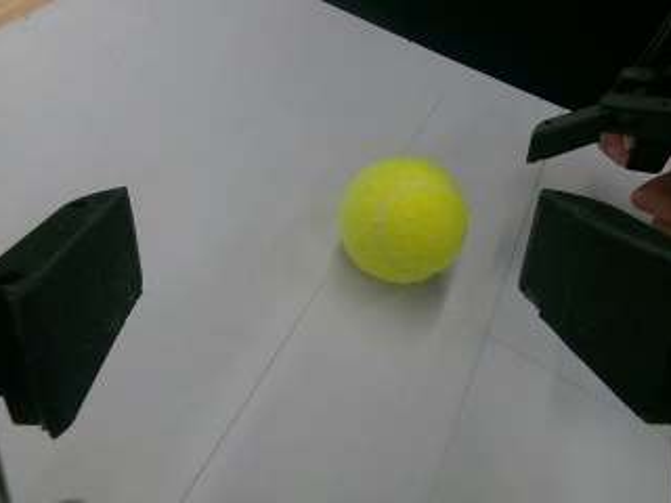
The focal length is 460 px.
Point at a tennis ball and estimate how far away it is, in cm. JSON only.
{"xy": [401, 214], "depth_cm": 21.5}
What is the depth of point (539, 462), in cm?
21.8
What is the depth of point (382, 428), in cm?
21.5
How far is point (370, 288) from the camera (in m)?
0.258
